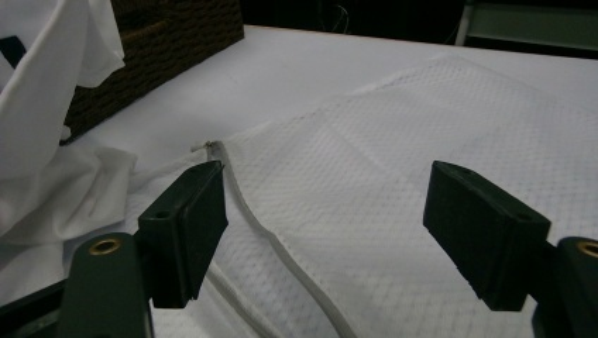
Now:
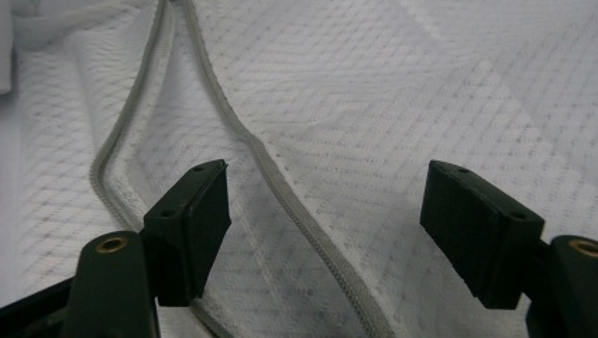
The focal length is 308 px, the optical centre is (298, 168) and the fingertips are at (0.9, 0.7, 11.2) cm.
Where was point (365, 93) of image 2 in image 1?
[335, 201]
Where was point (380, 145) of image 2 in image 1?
[345, 230]
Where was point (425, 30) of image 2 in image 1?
[370, 160]
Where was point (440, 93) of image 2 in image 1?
[379, 197]
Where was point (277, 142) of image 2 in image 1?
[283, 234]
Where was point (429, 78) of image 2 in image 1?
[371, 189]
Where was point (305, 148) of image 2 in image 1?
[300, 236]
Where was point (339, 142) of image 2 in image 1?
[321, 231]
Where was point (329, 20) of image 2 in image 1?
[311, 159]
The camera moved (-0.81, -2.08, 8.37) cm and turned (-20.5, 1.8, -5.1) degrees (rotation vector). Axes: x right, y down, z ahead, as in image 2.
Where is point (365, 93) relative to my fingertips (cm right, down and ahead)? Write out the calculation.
Same point in image 1: (335, 201)
Lens distortion: small
With the camera's turn undone = (335, 201) rotated by (20.5, -1.8, 5.1) degrees = (328, 92)
Shift in x = 328 − 365 = -37 px
Pixels from centre = 328 − 298 = 30 px
Depth = (focal length × move right − pixels from centre × move ahead) / shift = (308 × (-0.81) − 30 × 8.37) / (-37) = (-249.48 − 251.1) / (-37) = -500.58 / (-37) = 13.5 cm
Right of the camera = (x − centre x) × depth / focal length = (365 − 298) × 13.5 / 308 = 2.9 cm
Down from the camera = (y − centre y) × depth / focal length = (93 − 168) × 13.5 / 308 = -3.3 cm
Offset = (right, down, depth) − fingertips = (2.9, -3.3, 13.5) − (0.9, 0.7, 11.2) = (2.0, -4.0, 2.3) cm
Would the fingertips close on that exact spot? no
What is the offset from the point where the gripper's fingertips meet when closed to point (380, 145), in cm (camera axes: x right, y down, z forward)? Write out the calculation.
Same point in image 1: (345, 230)
Lens distortion: small
With the camera's turn undone = (345, 230) rotated by (20.5, -1.8, 5.1) degrees = (334, 122)
Shift in x = 334 − 380 = -46 px
Pixels from centre = 334 − 298 = 36 px
Depth = (focal length × move right − pixels from centre × move ahead) / shift = (308 × (-0.81) − 36 × 8.37) / (-46) = (-249.48 − 301.32) / (-46) = -550.8 / (-46) = 12.0 cm
Right of the camera = (x − centre x) × depth / focal length = (380 − 298) × 12.0 / 308 = 3.2 cm
Down from the camera = (y − centre y) × depth / focal length = (145 − 168) × 12.0 / 308 = -0.9 cm
Offset = (right, down, depth) − fingertips = (3.2, -0.9, 12.0) − (0.9, 0.7, 11.2) = (2.3, -1.6, 0.8) cm
Would the fingertips close on that exact spot? maybe
